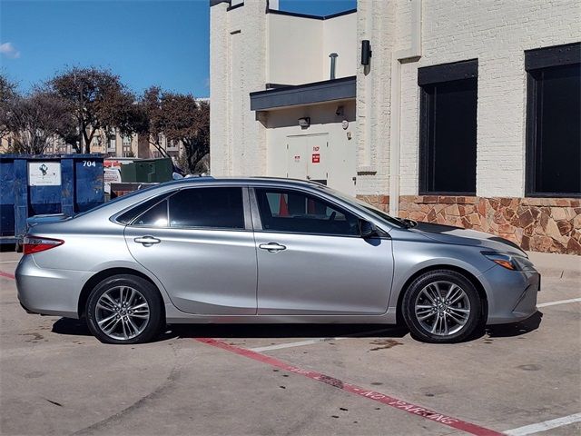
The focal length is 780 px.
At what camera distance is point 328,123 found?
2050 centimetres

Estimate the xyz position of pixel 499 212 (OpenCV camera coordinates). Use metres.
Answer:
(4.10, -0.12, 15.32)

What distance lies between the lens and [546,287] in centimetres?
1155

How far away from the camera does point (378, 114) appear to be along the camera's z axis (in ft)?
58.1

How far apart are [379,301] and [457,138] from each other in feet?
31.5

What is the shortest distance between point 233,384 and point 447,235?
270cm

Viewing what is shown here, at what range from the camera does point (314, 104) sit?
20.7 meters

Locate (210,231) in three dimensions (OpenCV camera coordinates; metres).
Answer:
(-0.78, 0.13, 7.58)

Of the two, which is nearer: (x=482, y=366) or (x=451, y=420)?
(x=451, y=420)

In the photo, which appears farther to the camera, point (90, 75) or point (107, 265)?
point (90, 75)

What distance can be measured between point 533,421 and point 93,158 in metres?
13.5

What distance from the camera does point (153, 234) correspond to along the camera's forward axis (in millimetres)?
7578

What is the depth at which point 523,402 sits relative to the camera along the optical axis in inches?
230

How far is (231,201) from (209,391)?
221cm

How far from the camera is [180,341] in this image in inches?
309

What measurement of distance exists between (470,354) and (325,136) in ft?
45.2

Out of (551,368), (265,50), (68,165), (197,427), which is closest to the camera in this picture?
(197,427)

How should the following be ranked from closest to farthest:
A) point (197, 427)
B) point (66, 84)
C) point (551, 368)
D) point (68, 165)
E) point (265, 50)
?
point (197, 427)
point (551, 368)
point (68, 165)
point (265, 50)
point (66, 84)

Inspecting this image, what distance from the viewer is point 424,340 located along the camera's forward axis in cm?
759

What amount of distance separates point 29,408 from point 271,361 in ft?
7.11

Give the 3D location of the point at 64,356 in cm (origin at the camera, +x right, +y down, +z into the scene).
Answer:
(-210, 129, 726)

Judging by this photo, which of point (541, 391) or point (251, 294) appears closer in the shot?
point (541, 391)

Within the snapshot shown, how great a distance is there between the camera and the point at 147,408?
18.7 feet
